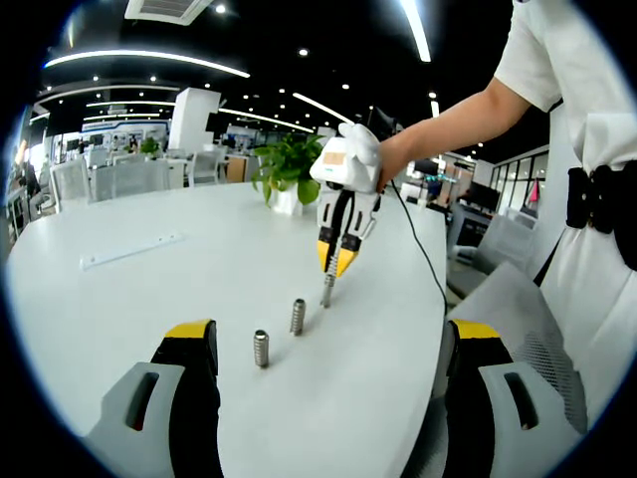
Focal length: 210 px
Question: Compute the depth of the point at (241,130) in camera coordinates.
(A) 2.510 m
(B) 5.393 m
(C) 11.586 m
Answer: B

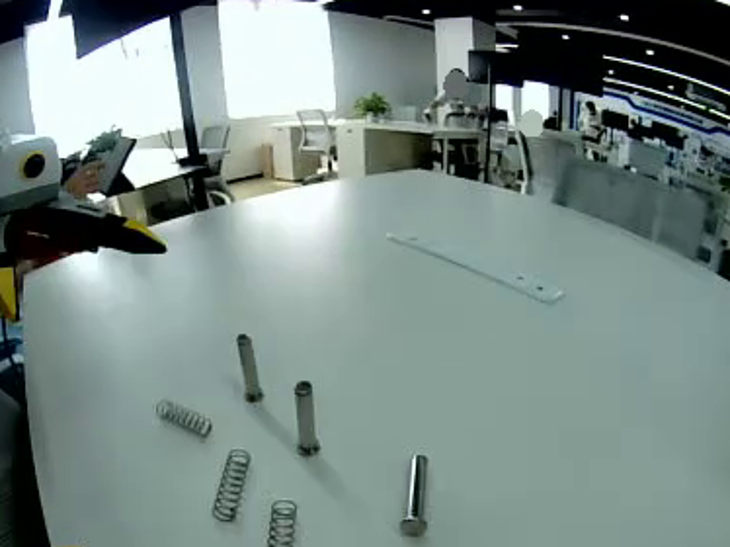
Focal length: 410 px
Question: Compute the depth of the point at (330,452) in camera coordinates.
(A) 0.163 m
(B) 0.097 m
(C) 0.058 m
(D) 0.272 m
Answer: D

